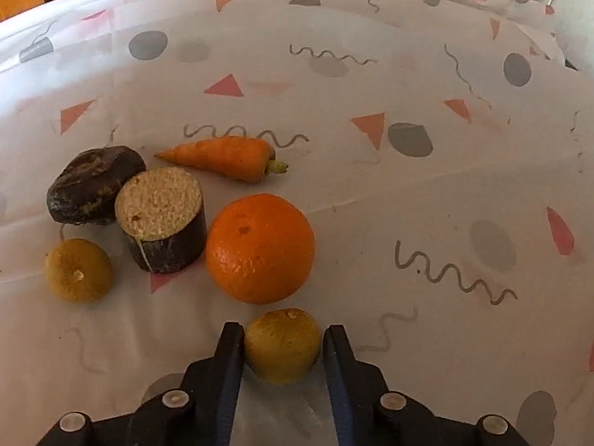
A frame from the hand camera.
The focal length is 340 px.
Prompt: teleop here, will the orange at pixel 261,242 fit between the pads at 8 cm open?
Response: Yes

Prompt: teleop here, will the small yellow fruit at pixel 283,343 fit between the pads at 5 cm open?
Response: Yes

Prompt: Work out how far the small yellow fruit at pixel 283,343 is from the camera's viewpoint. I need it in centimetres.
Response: About 9.9 cm

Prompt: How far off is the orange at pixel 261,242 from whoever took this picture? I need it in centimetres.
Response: About 10.7 cm

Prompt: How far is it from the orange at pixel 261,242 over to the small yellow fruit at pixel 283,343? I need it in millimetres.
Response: About 32 mm

